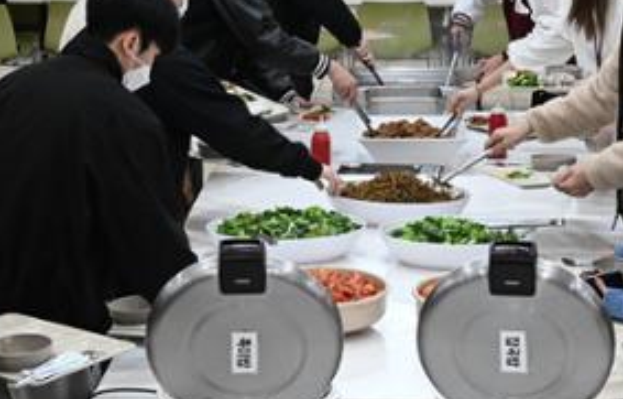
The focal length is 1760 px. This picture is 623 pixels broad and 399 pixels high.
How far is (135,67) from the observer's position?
3803mm

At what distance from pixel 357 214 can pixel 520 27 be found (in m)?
2.47

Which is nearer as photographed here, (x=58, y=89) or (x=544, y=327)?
(x=544, y=327)

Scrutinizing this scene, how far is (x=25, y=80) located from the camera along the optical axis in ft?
12.2

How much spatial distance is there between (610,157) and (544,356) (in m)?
1.44

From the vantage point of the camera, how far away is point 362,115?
5575mm

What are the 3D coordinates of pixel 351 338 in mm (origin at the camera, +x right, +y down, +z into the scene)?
(82, 286, 3659)

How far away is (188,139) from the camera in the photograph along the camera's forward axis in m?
4.86

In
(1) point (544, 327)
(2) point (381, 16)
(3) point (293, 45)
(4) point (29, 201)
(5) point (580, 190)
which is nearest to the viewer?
(1) point (544, 327)

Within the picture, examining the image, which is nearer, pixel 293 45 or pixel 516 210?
pixel 516 210

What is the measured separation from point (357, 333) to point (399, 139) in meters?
1.57

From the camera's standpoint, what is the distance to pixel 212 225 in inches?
174

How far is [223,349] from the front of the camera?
9.55 feet

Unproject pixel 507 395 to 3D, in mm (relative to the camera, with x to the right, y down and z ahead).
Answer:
(322, 322, 2904)

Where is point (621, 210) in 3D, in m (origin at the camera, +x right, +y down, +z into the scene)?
(0.80, 0.03, 4.52)

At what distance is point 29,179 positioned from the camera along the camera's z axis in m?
3.63

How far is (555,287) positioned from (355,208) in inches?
69.7

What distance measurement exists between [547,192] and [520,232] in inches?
20.1

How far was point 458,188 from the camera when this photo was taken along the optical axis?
4774mm

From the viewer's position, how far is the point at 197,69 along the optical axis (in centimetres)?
465

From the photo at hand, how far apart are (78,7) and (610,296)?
2.27 metres

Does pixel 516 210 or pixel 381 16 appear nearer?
pixel 516 210

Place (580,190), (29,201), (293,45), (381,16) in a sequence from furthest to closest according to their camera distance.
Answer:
1. (381,16)
2. (293,45)
3. (580,190)
4. (29,201)
